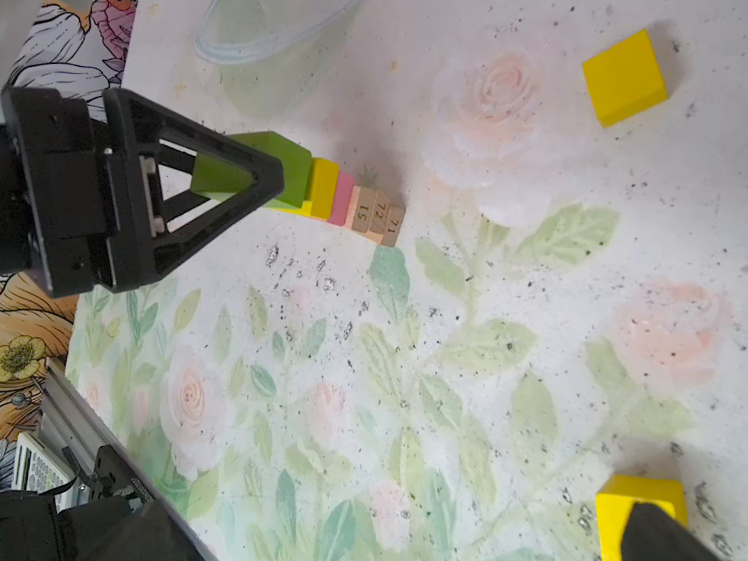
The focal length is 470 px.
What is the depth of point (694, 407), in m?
0.204
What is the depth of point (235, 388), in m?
0.398
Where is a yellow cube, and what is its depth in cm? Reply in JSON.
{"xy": [624, 80], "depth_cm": 21.9}
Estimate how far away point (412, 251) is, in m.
0.300
